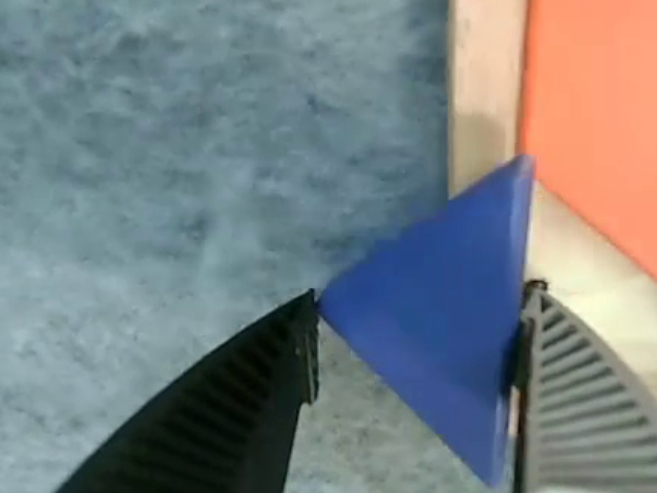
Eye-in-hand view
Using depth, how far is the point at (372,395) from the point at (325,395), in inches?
Looks like 0.4 in.
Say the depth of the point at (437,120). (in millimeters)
Roughly 104 mm.
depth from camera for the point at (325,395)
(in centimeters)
Depth: 14.2 cm.
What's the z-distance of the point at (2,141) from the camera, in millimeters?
Looks like 111 mm.
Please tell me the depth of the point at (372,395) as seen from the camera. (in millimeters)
About 141 mm from the camera.
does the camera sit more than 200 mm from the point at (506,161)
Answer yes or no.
no
